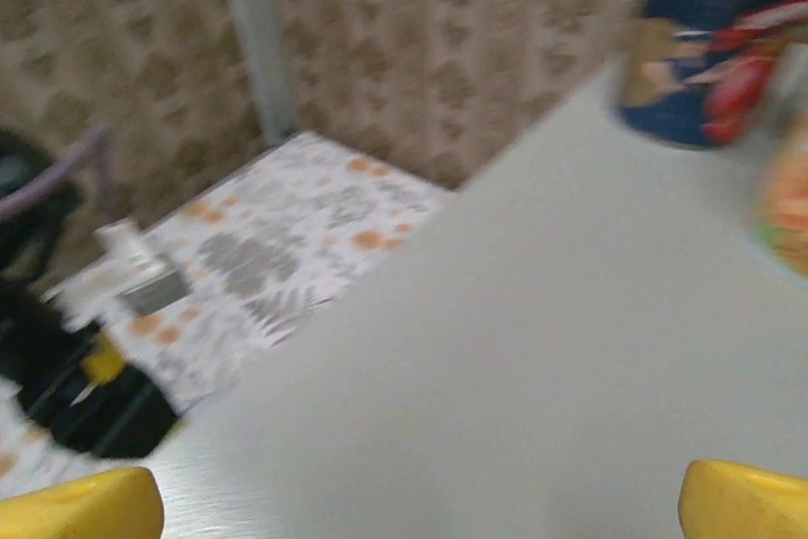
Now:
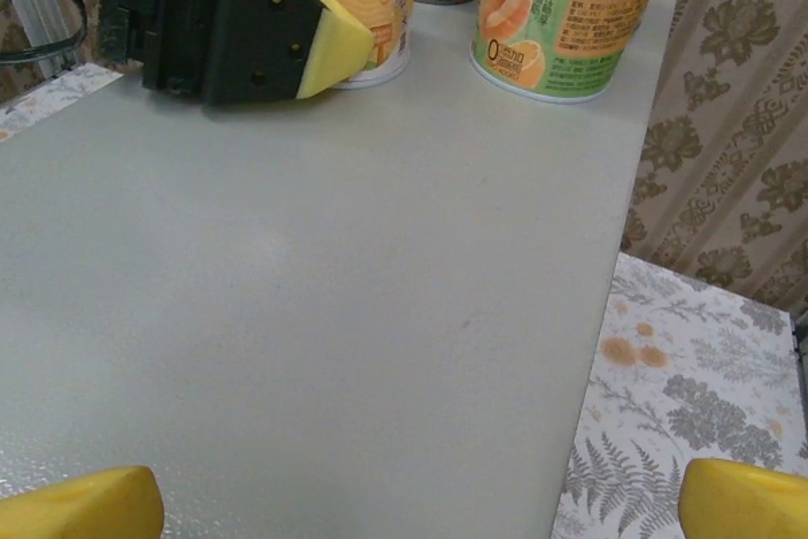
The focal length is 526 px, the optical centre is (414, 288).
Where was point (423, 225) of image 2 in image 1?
hidden
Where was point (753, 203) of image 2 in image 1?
out of view
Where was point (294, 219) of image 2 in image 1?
[559, 492]
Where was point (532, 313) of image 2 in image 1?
out of view
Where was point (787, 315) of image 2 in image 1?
out of view
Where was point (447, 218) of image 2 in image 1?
hidden
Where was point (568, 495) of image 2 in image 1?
out of view
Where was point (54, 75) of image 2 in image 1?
[277, 144]
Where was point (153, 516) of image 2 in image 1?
on the gripper
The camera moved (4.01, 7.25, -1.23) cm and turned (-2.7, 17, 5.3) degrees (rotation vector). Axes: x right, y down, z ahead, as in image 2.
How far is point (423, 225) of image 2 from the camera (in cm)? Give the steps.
In image 1: hidden, so can't triangulate
Depth by eye ≈ 18.0 cm
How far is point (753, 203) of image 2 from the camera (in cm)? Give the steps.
In image 1: out of view, so can't triangulate
Depth by eye ≈ 62.0 cm
